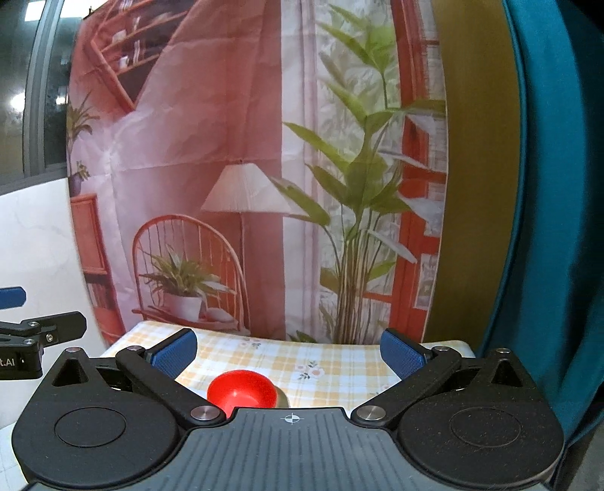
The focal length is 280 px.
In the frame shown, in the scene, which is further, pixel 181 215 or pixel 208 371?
pixel 181 215

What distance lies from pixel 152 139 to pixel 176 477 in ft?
2.748

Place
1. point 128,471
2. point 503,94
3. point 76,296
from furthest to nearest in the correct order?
point 76,296 → point 503,94 → point 128,471

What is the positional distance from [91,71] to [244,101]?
2.179 feet

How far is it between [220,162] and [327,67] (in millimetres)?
351

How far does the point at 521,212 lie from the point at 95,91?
134.4 cm

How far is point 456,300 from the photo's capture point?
664 mm

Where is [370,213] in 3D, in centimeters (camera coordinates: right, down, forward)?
(18.0, -11.9, 63.0)

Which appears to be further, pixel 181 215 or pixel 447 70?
pixel 181 215

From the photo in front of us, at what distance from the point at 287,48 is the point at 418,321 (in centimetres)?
77.3

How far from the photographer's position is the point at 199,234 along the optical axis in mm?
737

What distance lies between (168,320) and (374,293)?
2.166ft

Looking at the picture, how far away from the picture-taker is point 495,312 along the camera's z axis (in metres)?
0.651

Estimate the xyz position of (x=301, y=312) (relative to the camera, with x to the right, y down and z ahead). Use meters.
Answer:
(0.022, 0.129, 0.759)

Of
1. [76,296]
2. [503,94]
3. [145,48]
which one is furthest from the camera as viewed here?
[76,296]

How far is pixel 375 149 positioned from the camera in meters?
0.579

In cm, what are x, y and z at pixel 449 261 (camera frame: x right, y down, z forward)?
(39.5, -0.9, 63.2)

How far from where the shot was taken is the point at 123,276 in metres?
0.858

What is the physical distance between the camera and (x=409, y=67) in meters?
0.492

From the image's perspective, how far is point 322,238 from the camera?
67.4 centimetres

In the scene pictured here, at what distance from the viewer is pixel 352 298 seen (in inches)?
27.94

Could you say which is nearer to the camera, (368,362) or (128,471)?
(128,471)

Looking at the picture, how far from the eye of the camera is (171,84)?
0.607 metres
